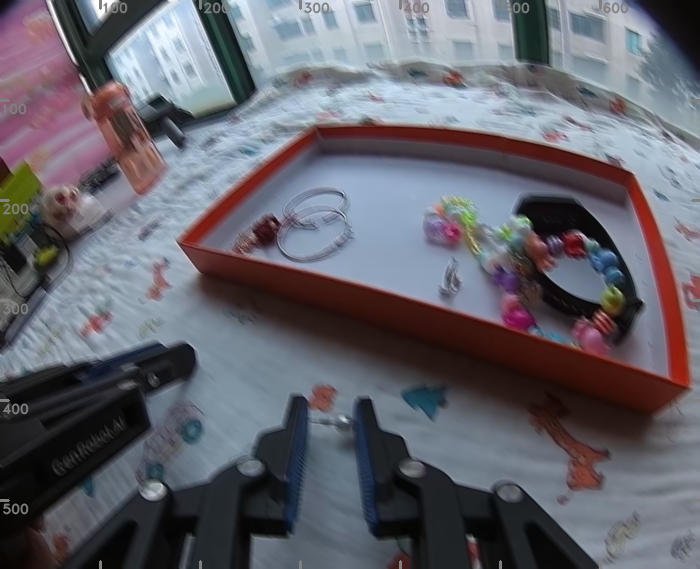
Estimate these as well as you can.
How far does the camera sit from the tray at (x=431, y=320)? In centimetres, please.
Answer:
12.7
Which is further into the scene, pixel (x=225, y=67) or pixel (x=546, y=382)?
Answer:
pixel (x=225, y=67)
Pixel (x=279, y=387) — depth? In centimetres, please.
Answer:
14.3
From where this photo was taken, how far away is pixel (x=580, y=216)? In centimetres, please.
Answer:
15.9
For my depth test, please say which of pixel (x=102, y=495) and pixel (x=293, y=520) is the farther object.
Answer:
pixel (x=102, y=495)
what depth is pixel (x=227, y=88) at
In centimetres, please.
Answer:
66.4
